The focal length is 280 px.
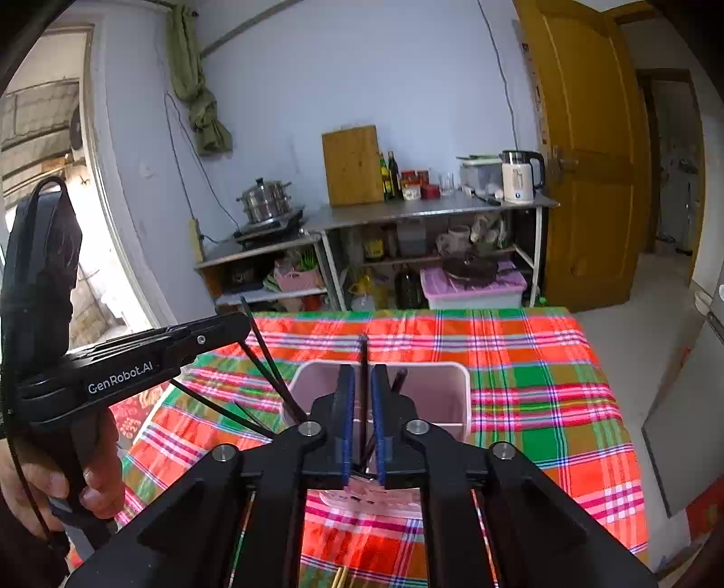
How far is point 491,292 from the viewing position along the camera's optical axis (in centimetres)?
123.6

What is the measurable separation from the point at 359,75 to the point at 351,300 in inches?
52.10

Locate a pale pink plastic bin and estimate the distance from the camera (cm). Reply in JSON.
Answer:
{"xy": [446, 398], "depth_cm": 22.7}

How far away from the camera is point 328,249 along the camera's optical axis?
4.115 feet

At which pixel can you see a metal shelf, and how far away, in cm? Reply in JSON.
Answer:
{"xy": [430, 208], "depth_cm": 116.6}

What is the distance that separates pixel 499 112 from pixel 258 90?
142.2cm

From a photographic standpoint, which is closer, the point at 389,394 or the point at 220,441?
the point at 389,394

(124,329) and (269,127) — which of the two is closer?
(269,127)

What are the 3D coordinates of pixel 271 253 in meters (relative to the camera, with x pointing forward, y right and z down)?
(1.460, -0.486, -0.272)

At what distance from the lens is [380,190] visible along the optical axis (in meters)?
1.432

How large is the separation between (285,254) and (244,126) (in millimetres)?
904

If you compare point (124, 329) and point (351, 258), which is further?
point (124, 329)

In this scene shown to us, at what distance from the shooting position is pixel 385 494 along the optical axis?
0.190m

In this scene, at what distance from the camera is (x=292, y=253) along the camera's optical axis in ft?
4.381

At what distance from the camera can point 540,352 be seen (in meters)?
0.367

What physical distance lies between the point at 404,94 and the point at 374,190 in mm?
602

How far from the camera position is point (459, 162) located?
4.460 feet

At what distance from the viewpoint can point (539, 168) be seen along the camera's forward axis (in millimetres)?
936

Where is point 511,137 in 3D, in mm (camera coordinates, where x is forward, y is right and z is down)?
(1225, 877, -960)
